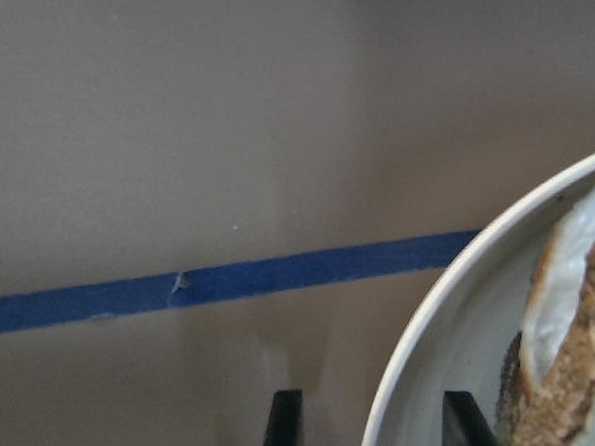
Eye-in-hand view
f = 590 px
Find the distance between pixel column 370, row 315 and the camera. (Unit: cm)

16.5 cm.

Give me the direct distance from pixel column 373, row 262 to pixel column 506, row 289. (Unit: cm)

3.8 cm.

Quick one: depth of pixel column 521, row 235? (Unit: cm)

14.8 cm.

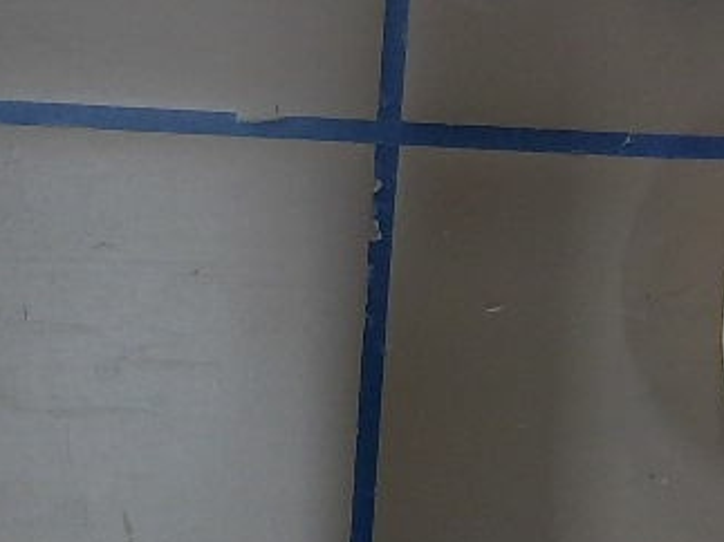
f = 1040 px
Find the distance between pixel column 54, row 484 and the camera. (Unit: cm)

45.5 cm.

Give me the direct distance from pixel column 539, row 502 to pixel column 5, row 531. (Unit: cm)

23.8 cm.

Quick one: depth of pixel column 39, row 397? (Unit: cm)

44.8 cm.

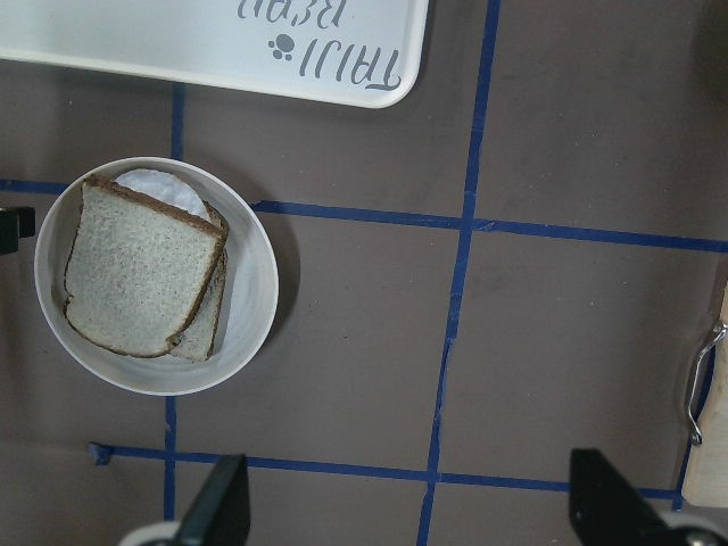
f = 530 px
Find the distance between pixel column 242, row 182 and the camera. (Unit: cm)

43.9 cm.

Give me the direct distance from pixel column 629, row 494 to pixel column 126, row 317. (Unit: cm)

40.6 cm.

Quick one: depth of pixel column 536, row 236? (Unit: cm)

44.6 cm.

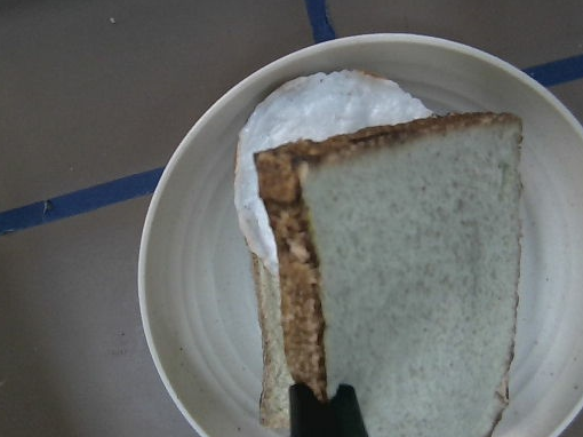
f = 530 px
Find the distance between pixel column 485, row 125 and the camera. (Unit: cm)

16.4 cm.

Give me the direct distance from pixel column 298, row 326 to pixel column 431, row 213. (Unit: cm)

5.2 cm.

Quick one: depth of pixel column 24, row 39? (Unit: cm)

22.7 cm.

